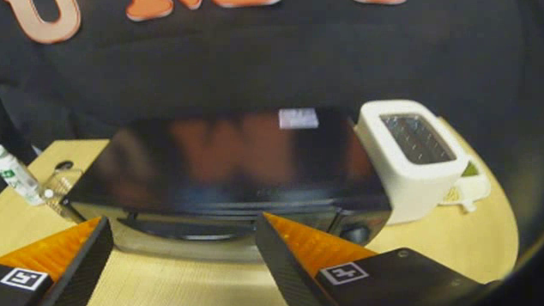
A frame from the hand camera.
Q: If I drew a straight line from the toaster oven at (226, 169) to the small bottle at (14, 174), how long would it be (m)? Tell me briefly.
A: distance from the toaster oven at (226, 169) to the small bottle at (14, 174) is roughly 0.499 m
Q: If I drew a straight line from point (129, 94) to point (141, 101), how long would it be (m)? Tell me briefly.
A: distance from point (129, 94) to point (141, 101) is roughly 0.037 m
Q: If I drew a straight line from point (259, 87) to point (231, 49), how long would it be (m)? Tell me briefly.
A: distance from point (259, 87) to point (231, 49) is roughly 0.111 m
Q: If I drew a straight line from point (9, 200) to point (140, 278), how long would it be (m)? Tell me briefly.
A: distance from point (9, 200) to point (140, 278) is roughly 0.493 m
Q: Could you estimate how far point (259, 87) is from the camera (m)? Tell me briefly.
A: Point (259, 87) sits 0.583 m from the camera.
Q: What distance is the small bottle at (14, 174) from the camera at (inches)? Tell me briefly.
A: The small bottle at (14, 174) lies at roughly 16.3 in from the camera.
